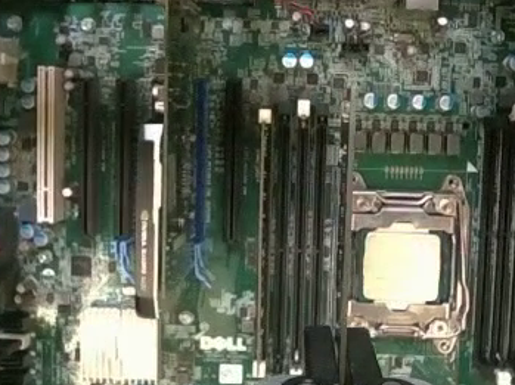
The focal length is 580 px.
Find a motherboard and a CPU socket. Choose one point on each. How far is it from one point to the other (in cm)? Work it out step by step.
Motherboard: at (117, 250), depth: about 32.2 cm
CPU socket: at (408, 261), depth: about 32.4 cm
Offset across the image: about 16.2 cm
Depth offset = 32.4 - 32.2 = 0.2 cm
Distance = sqrt(offset across the image^2 + depth offset^2) = sqrt(16.2^2 + 0.2^2) = 16.2 cm
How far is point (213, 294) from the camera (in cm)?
33.4
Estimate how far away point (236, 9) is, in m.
0.32
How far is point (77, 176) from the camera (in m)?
0.33
